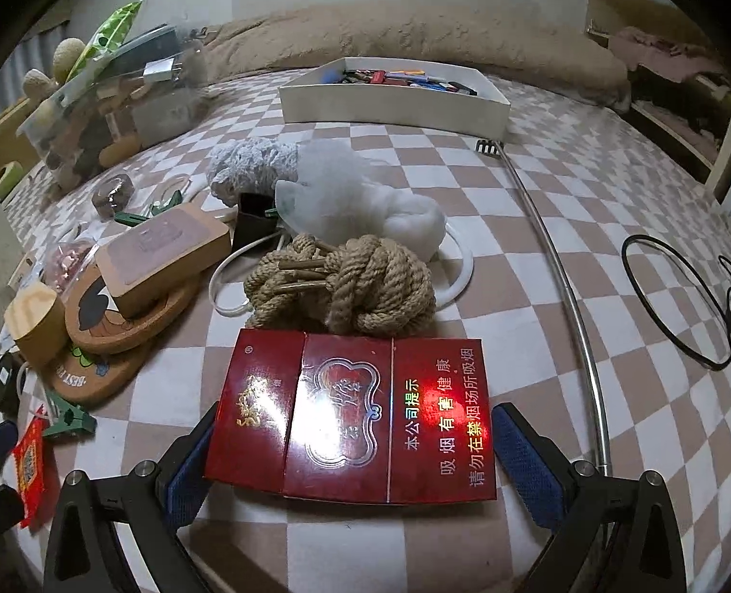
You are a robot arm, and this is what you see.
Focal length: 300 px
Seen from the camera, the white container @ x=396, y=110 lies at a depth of 28.6 cm.
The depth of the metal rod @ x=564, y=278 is 12.9 cm.
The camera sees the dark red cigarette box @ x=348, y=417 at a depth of 8.2 cm.
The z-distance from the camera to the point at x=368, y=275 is 9.4 cm.
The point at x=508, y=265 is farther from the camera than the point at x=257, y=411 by 6.9 cm.
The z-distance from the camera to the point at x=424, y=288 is 10.0 cm.
